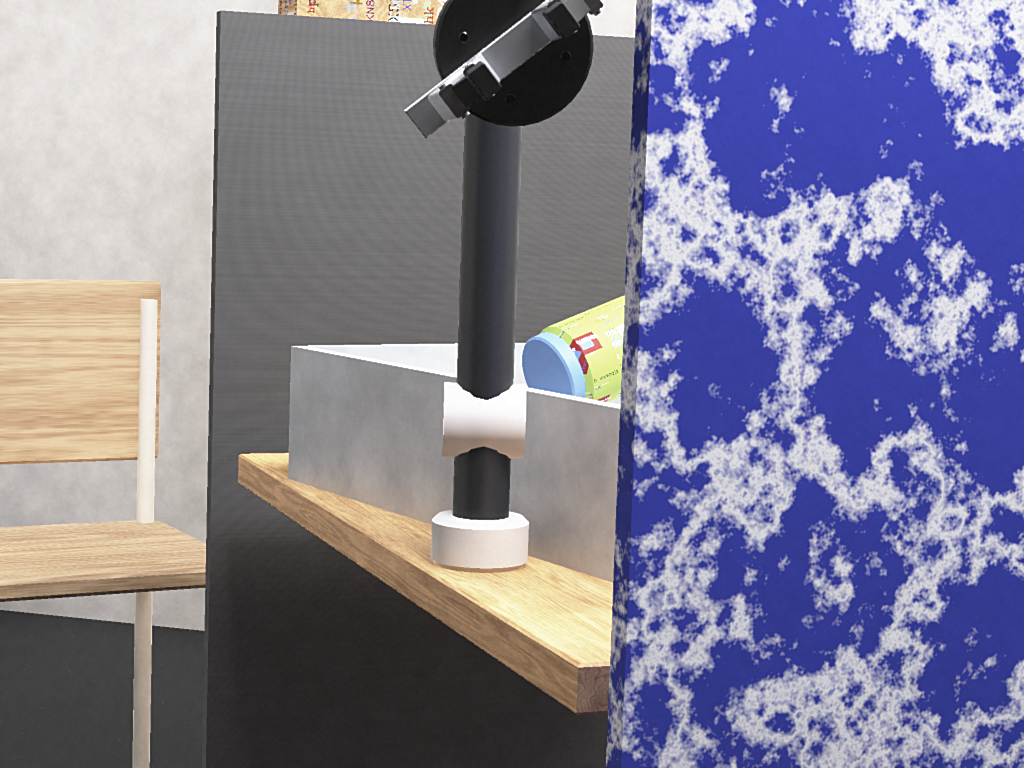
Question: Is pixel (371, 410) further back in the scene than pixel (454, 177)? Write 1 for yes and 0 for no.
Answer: 0

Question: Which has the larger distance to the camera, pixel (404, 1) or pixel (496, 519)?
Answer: pixel (404, 1)

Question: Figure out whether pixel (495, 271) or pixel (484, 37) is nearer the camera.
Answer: pixel (484, 37)

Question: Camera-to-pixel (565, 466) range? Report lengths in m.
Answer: roughly 1.39 metres

